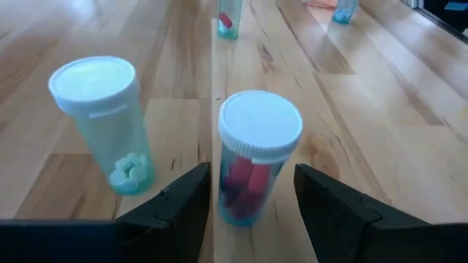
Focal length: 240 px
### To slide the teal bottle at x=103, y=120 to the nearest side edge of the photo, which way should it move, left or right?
left

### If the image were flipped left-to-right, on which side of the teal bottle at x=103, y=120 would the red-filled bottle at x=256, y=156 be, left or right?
left

